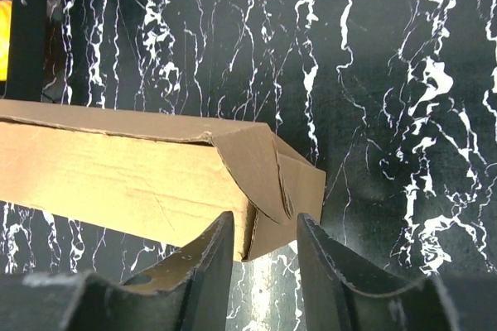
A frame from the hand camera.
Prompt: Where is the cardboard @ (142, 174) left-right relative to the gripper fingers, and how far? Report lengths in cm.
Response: left 7.4 centimetres

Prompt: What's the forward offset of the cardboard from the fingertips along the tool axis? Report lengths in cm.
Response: 4.8 centimetres

